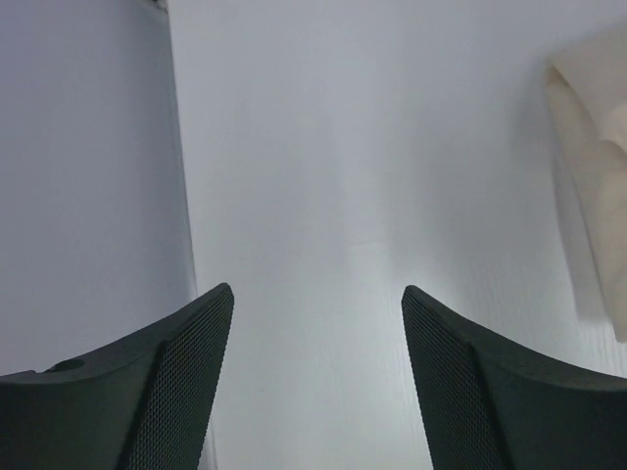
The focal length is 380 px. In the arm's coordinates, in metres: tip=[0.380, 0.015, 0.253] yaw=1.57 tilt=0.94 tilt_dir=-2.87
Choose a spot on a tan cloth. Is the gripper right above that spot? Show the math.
Tan cloth: at (586, 75)
Where the gripper would land: (403, 264)
Error right in the picture ≈ 0.155 m
Error up in the picture ≈ 0.163 m
Picture right, in the arm's axes = (cos(yaw), sin(yaw)) = (cos(1.57), sin(1.57)) = (0.001, 1.000)
Picture up, in the arm's axes = (-sin(yaw), cos(yaw)) = (-1.000, 0.001)
Move = error right · picture right + error up · picture up = 0.155 · (0.001, 1.000) + 0.163 · (-1.000, 0.001) = (-0.163, 0.155) m
Target = tip + move = (0.380, 0.015) + (-0.163, 0.155) = (0.217, 0.170) m
Length of the move = √((-0.163)² + 0.155²) = 0.225 m
Lined up (within 0.02 m)? 0.225 ≥ 0.02, so no
